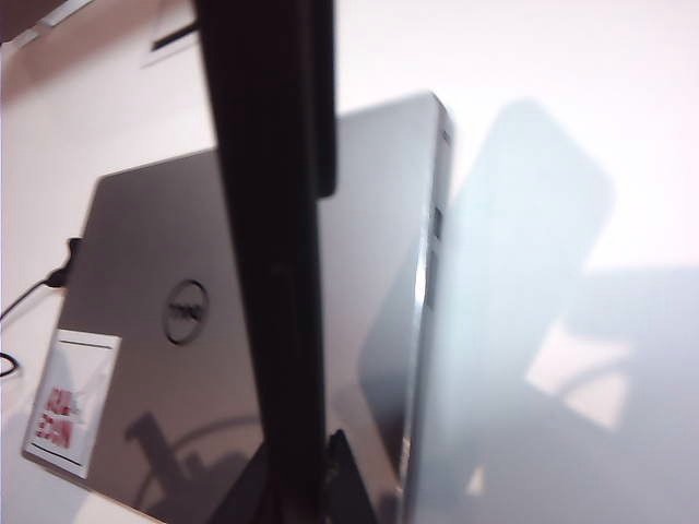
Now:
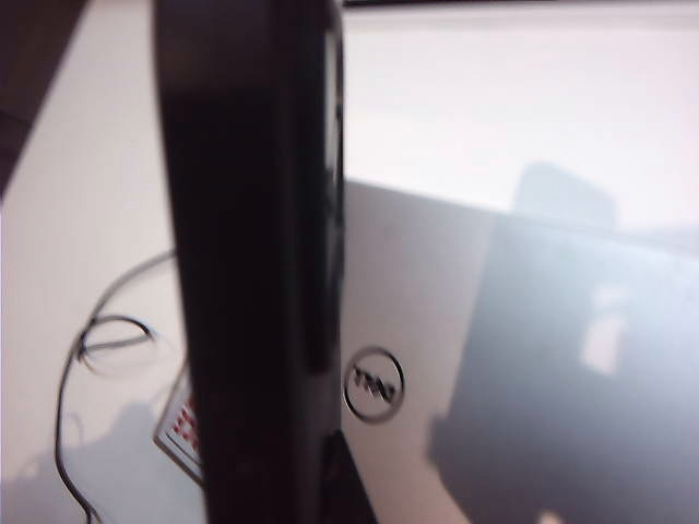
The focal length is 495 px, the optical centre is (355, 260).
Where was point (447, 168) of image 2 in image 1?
hidden
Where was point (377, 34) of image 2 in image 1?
[174, 51]
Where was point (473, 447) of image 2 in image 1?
hidden
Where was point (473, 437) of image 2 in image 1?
hidden
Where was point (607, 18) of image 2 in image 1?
out of view
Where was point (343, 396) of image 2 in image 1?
[164, 334]
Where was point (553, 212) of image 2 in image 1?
hidden
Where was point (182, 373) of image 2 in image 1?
[45, 386]
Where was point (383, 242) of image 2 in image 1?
[182, 195]
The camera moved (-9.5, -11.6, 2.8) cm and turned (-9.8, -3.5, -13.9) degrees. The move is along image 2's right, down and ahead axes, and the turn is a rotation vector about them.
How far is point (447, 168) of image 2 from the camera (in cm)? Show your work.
Match in image 1: hidden, so can't triangulate
Depth: about 31.9 cm
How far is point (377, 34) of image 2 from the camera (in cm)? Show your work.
Match in image 1: (174, 51)
Lens distortion: small
With the camera's turn undone = (174, 51) rotated by (9.8, 3.5, 13.9) degrees = (261, -90)
Parallax in y = -90 - 34 = -124 px
Pixels from centre = -90 - 260 = -350 px
Depth = (focal length * move down - pixels from centre * move ahead) / parallax = (495 * (-11.6) - (-350) * 2.8) / (-124) = (-5742 - (-980)) / (-124) = -4762 / (-124) = 38.4 cm
